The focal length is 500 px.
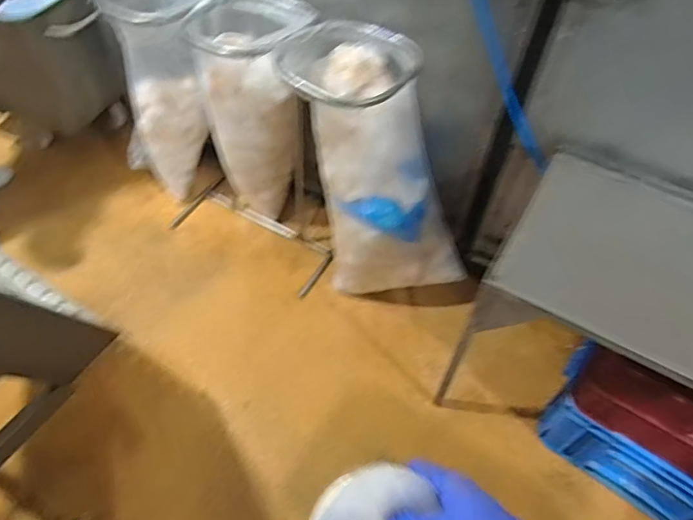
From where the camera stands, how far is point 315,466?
134.8cm

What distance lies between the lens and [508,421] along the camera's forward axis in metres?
1.453

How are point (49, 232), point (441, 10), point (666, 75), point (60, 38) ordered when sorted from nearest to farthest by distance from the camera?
point (441, 10) → point (666, 75) → point (60, 38) → point (49, 232)

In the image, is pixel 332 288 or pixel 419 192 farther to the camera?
pixel 332 288

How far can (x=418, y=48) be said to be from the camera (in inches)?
50.20

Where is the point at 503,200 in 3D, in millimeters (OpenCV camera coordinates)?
(482, -186, 1524)

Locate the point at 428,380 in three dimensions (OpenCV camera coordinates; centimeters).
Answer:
(26.2, 38.3, 161.8)

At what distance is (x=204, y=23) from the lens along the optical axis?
4.491 ft

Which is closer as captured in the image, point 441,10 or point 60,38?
point 441,10

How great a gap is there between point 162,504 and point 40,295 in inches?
24.03

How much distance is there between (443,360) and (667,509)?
0.659 meters

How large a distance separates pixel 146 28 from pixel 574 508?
176.5 cm

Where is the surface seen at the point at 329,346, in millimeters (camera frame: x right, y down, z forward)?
(-55, 268, 1577)

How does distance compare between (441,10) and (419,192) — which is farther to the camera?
(419,192)

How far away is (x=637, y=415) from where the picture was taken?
1149 millimetres

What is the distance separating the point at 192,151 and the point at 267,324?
69.5cm

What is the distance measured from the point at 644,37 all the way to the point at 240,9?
114.0 cm

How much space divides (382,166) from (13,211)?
4.909ft

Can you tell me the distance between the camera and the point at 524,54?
1179 mm

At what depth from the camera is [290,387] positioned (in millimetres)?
1479

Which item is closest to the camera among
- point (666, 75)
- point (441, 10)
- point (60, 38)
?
point (441, 10)

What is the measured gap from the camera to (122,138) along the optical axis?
210.9 centimetres

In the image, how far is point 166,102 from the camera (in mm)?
1611
